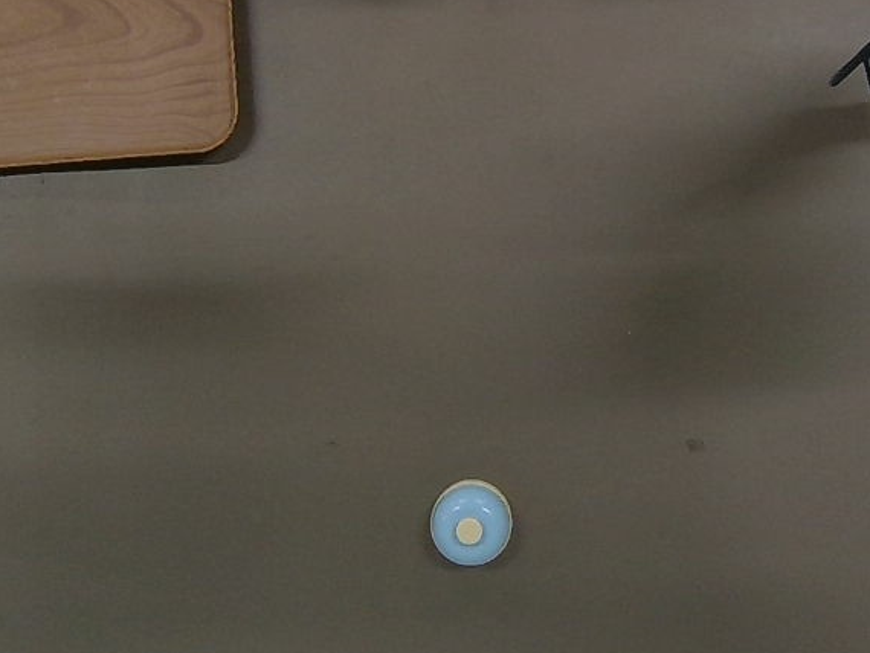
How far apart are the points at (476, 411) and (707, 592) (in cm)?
23.2
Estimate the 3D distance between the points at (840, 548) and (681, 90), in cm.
39.2
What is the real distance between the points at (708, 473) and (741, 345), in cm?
10.6
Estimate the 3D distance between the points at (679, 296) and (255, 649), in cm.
43.7
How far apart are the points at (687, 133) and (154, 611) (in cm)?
57.3
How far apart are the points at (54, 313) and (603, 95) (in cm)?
48.1
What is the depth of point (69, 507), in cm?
82.5
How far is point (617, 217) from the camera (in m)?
0.85
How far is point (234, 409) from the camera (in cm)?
84.0
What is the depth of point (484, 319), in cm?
84.5
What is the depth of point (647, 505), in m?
0.84
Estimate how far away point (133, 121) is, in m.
0.85
